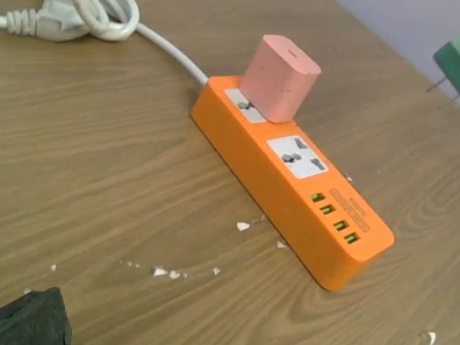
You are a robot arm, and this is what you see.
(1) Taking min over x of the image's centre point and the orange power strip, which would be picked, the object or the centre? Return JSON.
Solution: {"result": "the centre"}
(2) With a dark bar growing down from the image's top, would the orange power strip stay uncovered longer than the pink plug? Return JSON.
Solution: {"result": "yes"}
